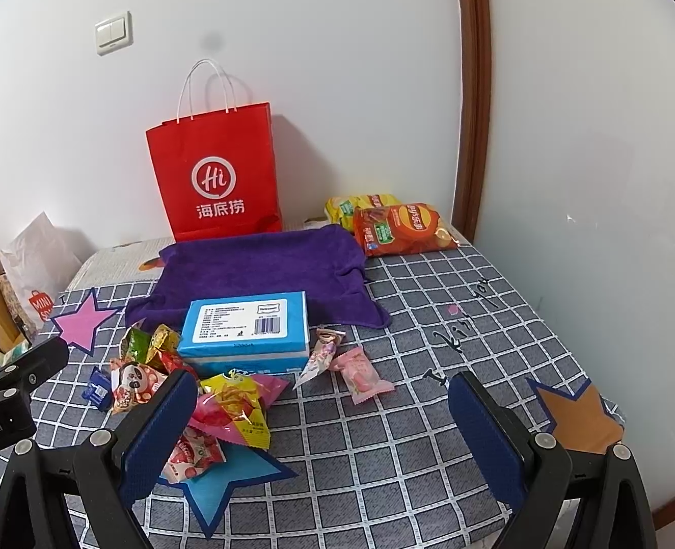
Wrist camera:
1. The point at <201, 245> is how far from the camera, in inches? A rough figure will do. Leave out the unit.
22
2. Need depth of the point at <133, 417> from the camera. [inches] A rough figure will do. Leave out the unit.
3
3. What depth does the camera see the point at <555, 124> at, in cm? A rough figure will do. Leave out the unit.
44
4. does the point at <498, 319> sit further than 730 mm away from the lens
no
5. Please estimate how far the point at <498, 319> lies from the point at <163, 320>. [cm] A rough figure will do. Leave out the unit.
50
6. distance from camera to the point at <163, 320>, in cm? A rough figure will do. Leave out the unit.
40
